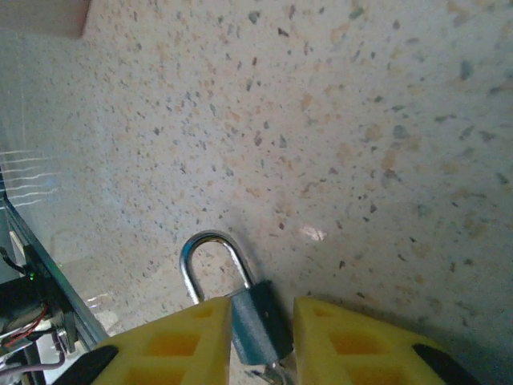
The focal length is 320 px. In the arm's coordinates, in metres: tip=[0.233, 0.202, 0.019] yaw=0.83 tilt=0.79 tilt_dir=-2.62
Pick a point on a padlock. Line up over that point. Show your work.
Padlock: at (255, 322)
Spot straight below the gripper: (289, 295)
Offset right in the picture ≈ -0.008 m
Offset up in the picture ≈ -0.010 m
Picture right, in the arm's axes = (cos(yaw), sin(yaw)) = (cos(0.83), sin(0.83)) = (0.675, 0.738)
Picture up, in the arm's axes = (-sin(yaw), cos(yaw)) = (-0.738, 0.675)
Move = offset right × picture right + offset up × picture up = -0.008 × (0.675, 0.738) + (-0.010) × (-0.738, 0.675) = (0.002, -0.013) m
Goal = tip + move = (0.233, 0.202) + (0.002, -0.013) = (0.235, 0.189) m
Distance to move = √(0.002² + (-0.013)²) = 0.013 m
Lined up before moving (within 0.02 m)? 0.013 < 0.02, so yes
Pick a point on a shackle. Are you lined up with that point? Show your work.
Shackle: at (208, 236)
Spot straight below the gripper: (289, 295)
Offset right in the picture ≈ -0.028 m
Offset up in the picture ≈ 0.016 m
Picture right, in the arm's axes = (cos(yaw), sin(yaw)) = (cos(0.83), sin(0.83)) = (0.675, 0.738)
Picture up, in the arm's axes = (-sin(yaw), cos(yaw)) = (-0.738, 0.675)
Move = offset right × picture right + offset up × picture up = -0.028 × (0.675, 0.738) + 0.016 × (-0.738, 0.675) = (-0.031, -0.010) m
Goal = tip + move = (0.233, 0.202) + (-0.031, -0.010) = (0.202, 0.192) m
Distance to move = √((-0.031)² + (-0.010)²) = 0.033 m
Lined up (within 0.02 m)? 0.033 ≥ 0.02, so no
